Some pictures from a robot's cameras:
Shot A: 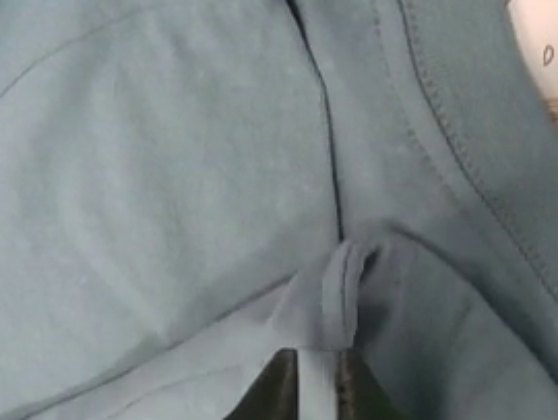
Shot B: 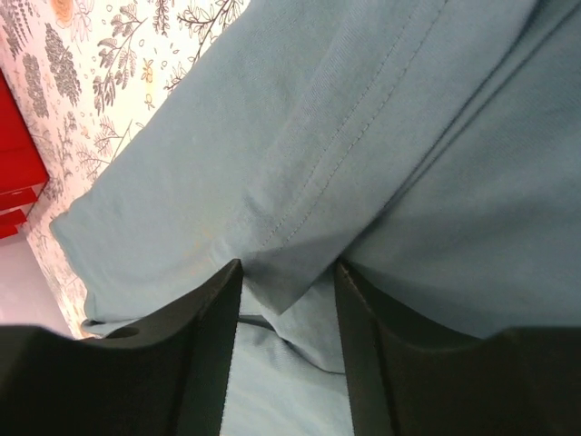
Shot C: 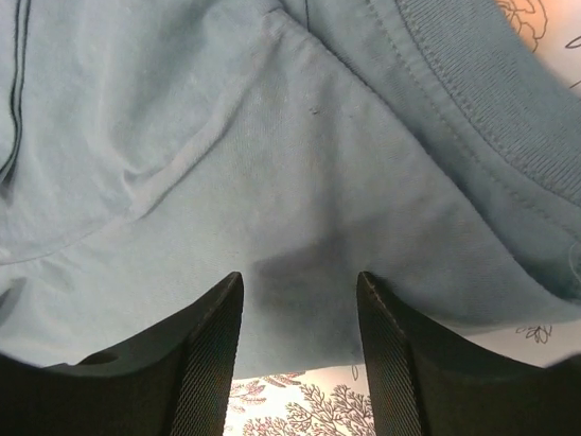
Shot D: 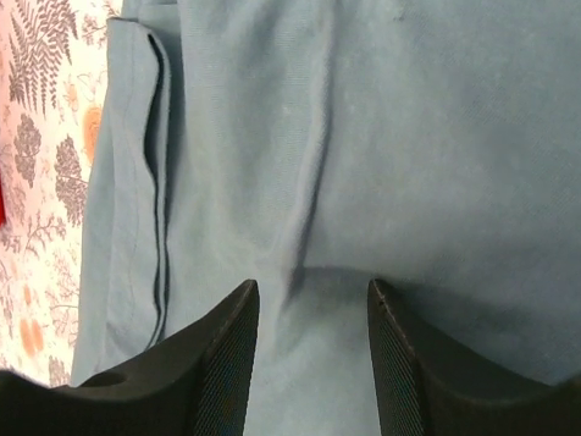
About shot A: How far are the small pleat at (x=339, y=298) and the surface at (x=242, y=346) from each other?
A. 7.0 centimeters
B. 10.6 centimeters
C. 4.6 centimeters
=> C.
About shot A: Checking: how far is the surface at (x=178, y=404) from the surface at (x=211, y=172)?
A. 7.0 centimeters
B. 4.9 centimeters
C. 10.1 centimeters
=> A.
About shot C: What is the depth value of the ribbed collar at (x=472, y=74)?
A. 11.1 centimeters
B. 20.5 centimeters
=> A.
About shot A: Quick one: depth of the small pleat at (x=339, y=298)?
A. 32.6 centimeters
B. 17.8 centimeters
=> B.
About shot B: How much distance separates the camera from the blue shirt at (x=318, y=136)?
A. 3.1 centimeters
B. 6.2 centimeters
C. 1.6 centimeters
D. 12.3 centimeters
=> D.
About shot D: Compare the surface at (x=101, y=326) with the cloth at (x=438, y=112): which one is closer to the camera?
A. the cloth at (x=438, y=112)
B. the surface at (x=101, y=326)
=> A.
